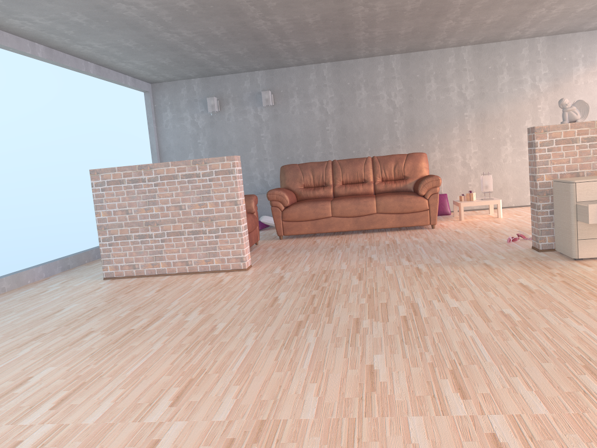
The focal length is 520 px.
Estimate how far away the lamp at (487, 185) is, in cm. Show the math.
Edges: (486, 173), (488, 198)
True span: about 33.9 cm
Span in the image = sqrt((488 - 486)^2 + (198 - 173)^2) = 25 px
Distance = focal length * true span / span in the image = 520 * 33.9 / 25 = 705.1 cm
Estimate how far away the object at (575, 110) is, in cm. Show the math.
Edges: (558, 106), (589, 106)
True span: about 25.3 cm
Span in the image = 589 - 558 = 31 px
Distance = focal length * true span / span in the image = 520 * 25.3 / 31 = 424.4 cm
